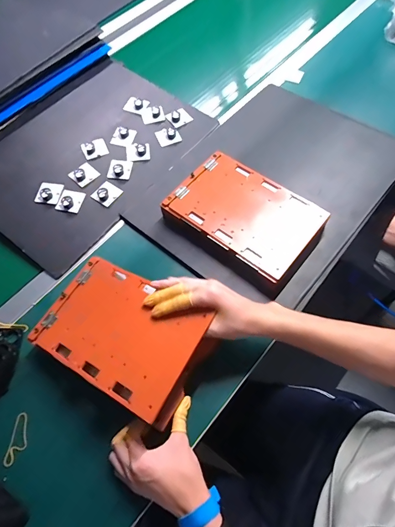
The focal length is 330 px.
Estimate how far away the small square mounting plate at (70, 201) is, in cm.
66.1
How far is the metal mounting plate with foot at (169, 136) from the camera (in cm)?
74.5
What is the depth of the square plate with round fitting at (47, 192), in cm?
67.0
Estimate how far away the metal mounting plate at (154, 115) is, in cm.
76.7
